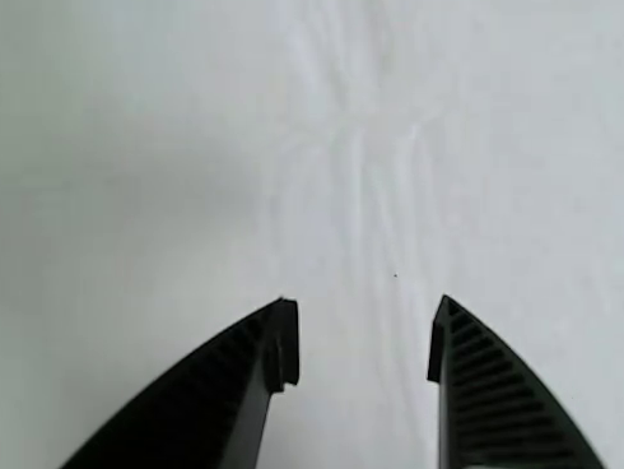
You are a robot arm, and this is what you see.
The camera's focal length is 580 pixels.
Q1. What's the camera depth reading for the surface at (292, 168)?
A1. Somewhere near 0.209 m.

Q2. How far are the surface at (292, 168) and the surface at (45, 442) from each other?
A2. Roughly 0.162 m in a straight line.

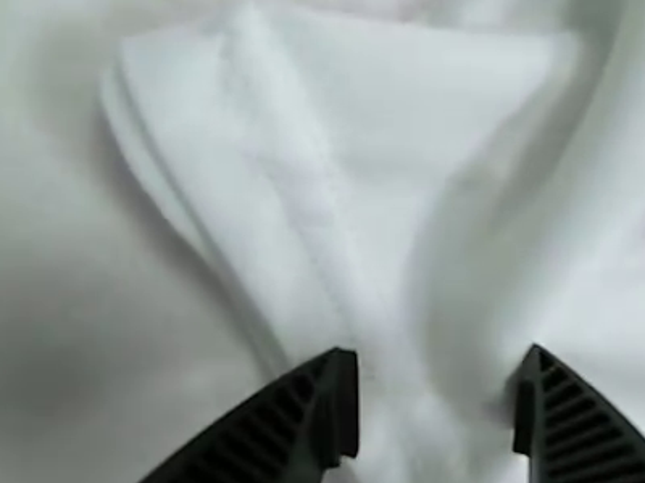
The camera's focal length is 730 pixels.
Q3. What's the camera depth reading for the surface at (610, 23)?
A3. Somewhere near 0.111 m.

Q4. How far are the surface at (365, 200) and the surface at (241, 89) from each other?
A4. Roughly 0.029 m in a straight line.

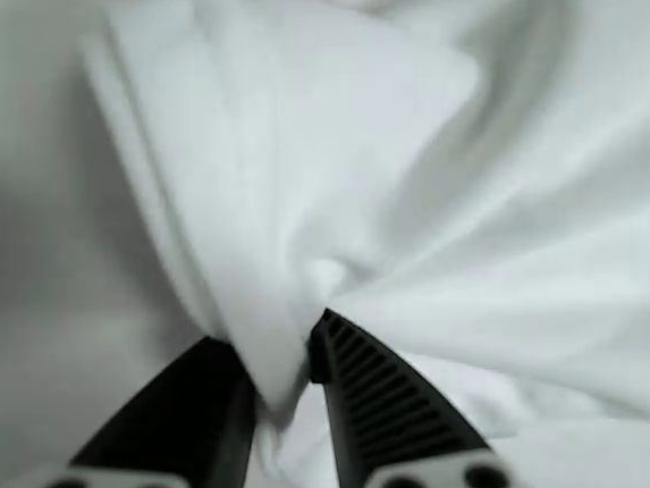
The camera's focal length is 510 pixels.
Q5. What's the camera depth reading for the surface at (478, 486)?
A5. Somewhere near 0.092 m.

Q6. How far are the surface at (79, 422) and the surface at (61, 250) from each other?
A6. Roughly 0.051 m in a straight line.

